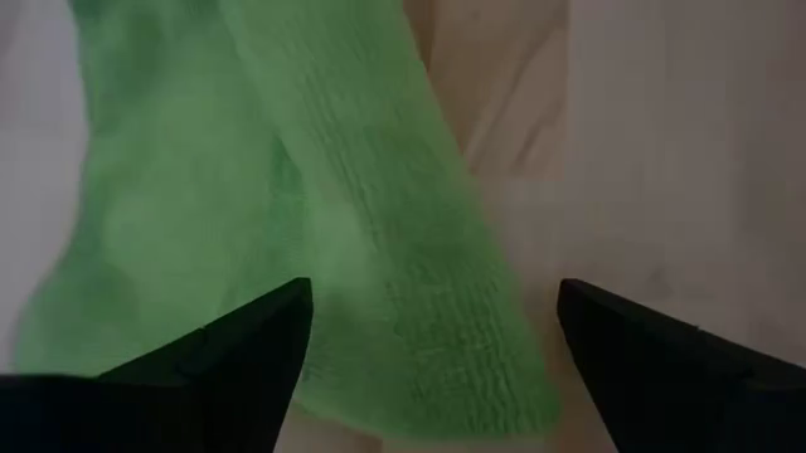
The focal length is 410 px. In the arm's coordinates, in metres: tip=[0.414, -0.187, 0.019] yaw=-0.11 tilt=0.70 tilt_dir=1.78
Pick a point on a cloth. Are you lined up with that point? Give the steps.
Cloth: pixel (416, 290)
Where the gripper would land if lowered straight down: (453, 309)
Gap right in the image ≈ -0.012 m
Gap up in the image ≈ 0.006 m
Image right, in the arm's axes = (cos(yaw), sin(yaw)) = (cos(-0.11), sin(-0.11)) = (0.994, -0.110)
Image up, in the arm's axes = (-sin(yaw), cos(yaw)) = (0.110, 0.994)
Move = gap right · image right + gap up · image up = -0.012 · (0.994, -0.110) + 0.006 · (0.110, 0.994) = (-0.011, 0.007) m
Goal = tip + move = (0.414, -0.187) + (-0.011, 0.007) = (0.403, -0.180) m
Distance to move = √((-0.011)² + 0.007²) = 0.013 m
Lined up (within 0.02 m)? 0.013 < 0.02, so yes
